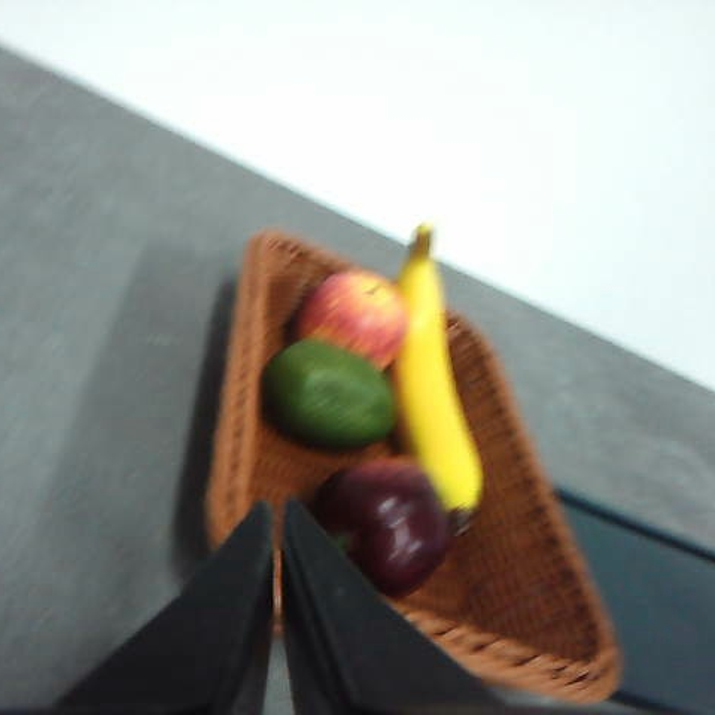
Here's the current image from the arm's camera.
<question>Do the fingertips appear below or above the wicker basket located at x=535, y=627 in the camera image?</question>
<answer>above</answer>
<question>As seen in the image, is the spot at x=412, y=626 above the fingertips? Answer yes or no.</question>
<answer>no</answer>
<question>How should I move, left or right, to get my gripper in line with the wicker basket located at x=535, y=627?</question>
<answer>right</answer>
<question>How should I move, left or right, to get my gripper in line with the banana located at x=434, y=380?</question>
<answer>right</answer>
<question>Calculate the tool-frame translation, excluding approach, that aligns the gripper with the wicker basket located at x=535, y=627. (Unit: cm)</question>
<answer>12.1 cm to the right, 16.2 cm down</answer>
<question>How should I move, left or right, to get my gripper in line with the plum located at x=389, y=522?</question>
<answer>right</answer>
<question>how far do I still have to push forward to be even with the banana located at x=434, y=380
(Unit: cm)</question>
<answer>29.2 cm</answer>
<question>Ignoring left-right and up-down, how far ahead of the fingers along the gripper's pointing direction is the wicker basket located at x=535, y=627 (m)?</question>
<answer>0.152 m</answer>
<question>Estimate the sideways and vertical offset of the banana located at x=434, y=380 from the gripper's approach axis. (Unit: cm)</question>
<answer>9.8 cm to the right, 9.2 cm down</answer>
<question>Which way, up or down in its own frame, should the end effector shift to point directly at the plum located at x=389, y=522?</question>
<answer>down</answer>
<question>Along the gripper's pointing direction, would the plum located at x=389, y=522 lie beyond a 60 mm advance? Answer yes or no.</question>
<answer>yes</answer>
